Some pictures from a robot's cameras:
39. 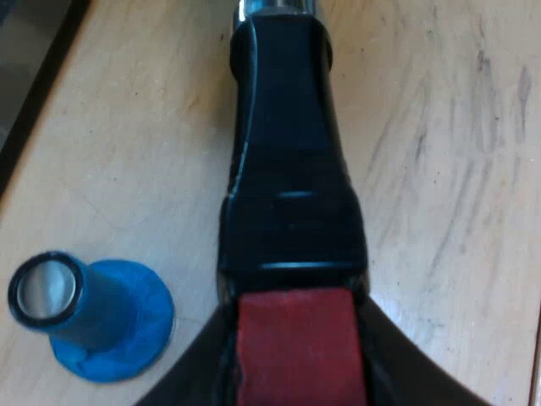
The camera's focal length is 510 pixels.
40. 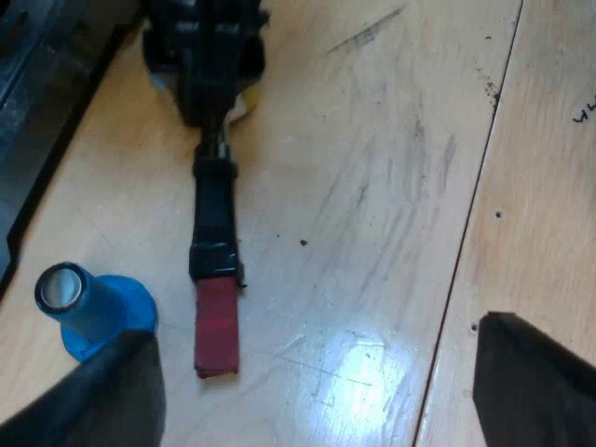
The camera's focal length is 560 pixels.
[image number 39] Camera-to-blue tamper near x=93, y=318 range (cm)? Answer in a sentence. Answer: In camera coordinates, the blue tamper near x=93, y=318 has a depth of 16.9 centimetres.
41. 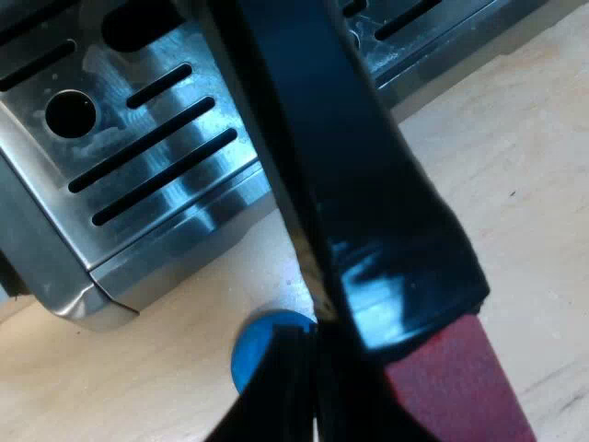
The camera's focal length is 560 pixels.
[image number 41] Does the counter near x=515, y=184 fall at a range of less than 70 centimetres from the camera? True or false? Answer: True
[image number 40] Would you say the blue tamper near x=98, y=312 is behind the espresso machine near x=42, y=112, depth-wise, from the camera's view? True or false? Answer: False
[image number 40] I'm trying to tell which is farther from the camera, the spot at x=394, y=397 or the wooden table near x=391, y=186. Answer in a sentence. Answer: Looking at the spot at x=394, y=397 and the wooden table near x=391, y=186, the one further back is the wooden table near x=391, y=186.
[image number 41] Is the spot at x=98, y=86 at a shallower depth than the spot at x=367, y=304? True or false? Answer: False
